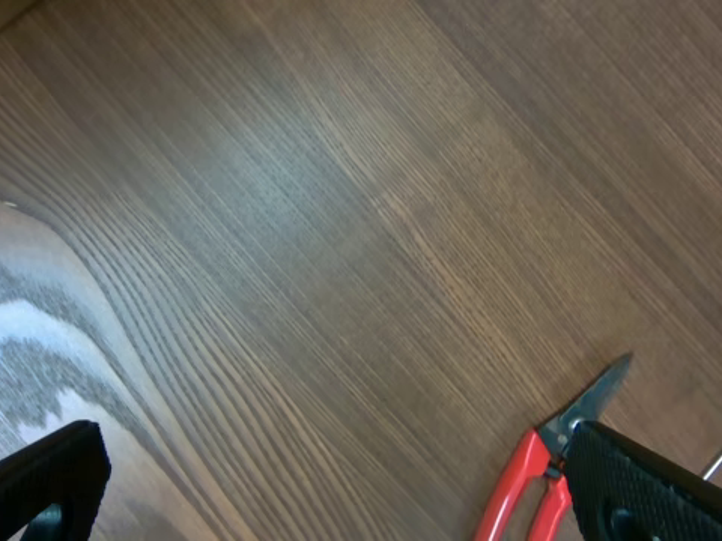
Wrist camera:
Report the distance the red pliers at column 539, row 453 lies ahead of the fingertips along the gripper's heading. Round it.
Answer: Roughly 15 cm.
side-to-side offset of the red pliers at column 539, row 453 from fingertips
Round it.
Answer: From here, 13 cm right.
